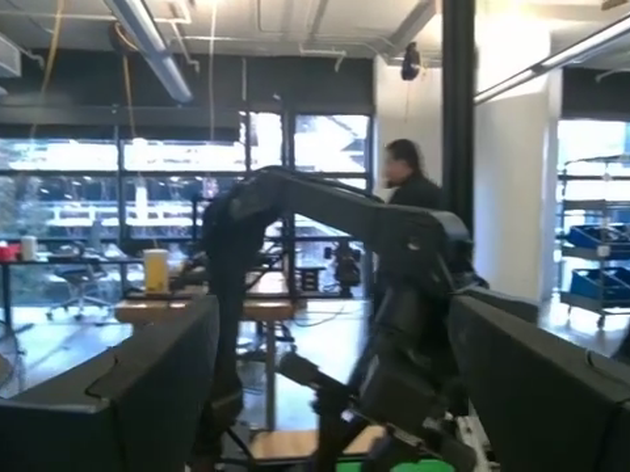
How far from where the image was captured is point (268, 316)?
1793mm

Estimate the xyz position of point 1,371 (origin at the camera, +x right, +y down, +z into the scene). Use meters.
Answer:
(-1.979, 0.858, 2.594)

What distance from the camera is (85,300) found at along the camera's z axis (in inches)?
155.57

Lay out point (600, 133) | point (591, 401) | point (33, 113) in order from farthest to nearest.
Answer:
point (600, 133)
point (33, 113)
point (591, 401)

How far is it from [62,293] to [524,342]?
4586mm

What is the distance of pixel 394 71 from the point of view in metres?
4.136

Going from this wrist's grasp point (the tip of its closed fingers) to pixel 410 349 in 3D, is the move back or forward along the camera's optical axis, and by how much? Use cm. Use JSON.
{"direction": "forward", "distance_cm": 24.2}

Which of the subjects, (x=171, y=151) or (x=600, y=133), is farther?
(x=600, y=133)

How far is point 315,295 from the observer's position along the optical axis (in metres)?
2.019

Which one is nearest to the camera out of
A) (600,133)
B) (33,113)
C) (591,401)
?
(591,401)

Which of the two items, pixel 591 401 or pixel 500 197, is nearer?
pixel 591 401

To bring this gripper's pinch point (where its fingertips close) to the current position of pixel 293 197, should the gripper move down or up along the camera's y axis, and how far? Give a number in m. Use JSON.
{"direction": "up", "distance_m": 0.062}

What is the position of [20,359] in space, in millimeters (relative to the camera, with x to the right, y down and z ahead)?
(-1940, 816, 2708)

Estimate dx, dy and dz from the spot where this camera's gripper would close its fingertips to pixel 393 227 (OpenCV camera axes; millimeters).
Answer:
(63, -28, 275)

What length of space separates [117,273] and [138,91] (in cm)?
176.7

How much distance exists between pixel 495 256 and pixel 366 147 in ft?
5.395

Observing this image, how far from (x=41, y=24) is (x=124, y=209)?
5.629 ft

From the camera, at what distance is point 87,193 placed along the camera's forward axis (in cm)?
403.0

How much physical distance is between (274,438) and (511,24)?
4.214m

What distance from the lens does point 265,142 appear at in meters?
4.054

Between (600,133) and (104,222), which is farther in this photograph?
(600,133)

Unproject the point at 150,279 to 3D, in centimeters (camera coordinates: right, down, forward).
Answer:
(-76.2, 20.3, 193.7)

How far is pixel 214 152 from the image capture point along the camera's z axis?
13.479ft

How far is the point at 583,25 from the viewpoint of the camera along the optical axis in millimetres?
3822

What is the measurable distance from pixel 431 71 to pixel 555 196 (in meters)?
1.711

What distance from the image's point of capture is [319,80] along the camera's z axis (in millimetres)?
4235

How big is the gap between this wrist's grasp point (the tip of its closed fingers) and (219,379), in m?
0.488
